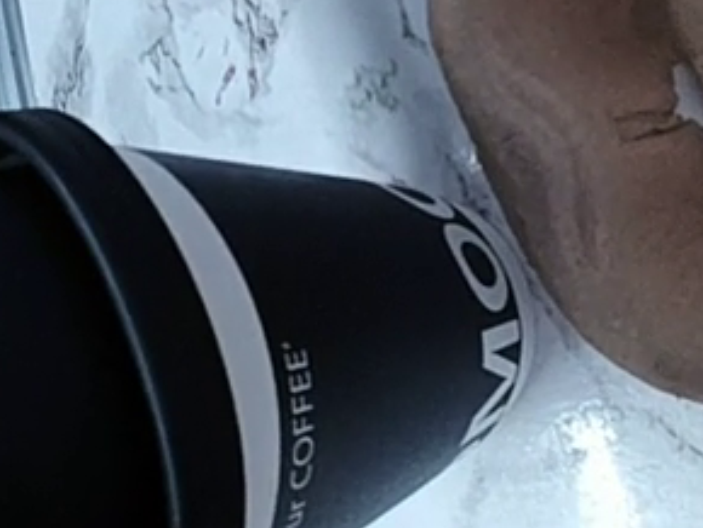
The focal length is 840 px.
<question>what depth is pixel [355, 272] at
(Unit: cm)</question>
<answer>12.4 cm</answer>
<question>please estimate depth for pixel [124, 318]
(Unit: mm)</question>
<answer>86 mm</answer>
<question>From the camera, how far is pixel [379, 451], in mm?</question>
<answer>121 mm</answer>
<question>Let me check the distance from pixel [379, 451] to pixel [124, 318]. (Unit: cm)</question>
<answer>5.0 cm</answer>
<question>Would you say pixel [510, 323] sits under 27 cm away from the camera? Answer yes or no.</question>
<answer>Yes</answer>
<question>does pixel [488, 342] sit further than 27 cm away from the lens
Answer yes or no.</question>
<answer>No</answer>
